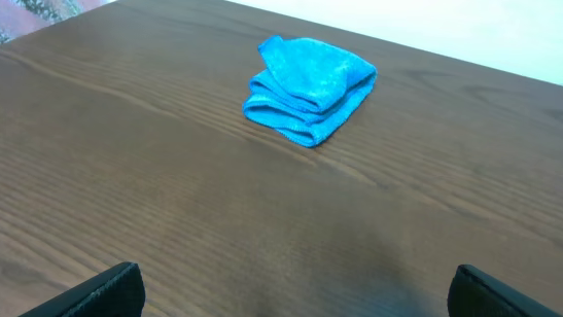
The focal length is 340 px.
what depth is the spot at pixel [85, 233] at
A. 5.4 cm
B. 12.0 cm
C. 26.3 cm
C
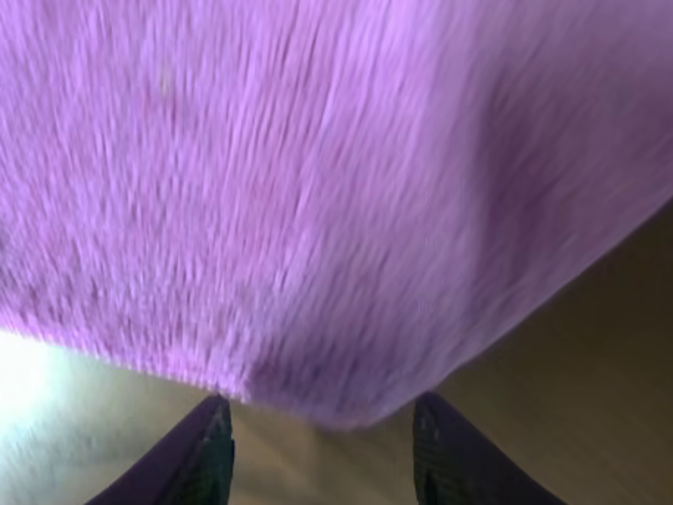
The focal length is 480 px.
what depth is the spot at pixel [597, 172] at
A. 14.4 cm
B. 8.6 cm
A
